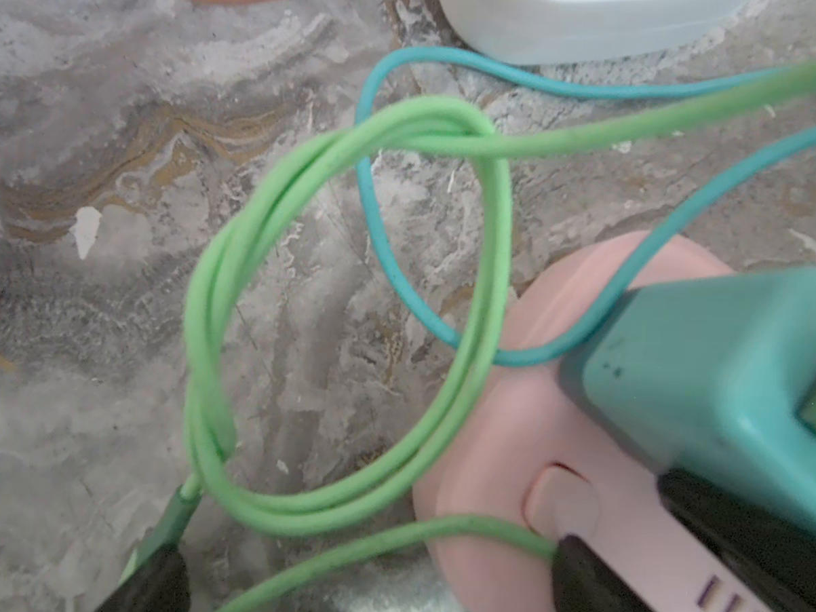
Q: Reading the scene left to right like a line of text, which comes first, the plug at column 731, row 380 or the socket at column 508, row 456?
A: the socket
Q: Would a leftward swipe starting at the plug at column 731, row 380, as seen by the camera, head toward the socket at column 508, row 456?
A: yes
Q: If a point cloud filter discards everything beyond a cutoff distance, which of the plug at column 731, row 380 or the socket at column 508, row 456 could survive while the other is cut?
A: the plug
